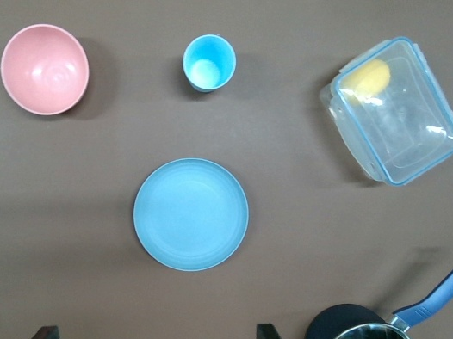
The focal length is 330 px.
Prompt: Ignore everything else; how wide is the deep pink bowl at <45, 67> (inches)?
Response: roughly 5.3 in

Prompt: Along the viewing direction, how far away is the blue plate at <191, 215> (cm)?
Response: roughly 59.8 cm

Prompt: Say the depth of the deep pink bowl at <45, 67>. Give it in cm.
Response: roughly 54.7 cm

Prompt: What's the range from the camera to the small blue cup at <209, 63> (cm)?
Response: roughly 55.0 cm

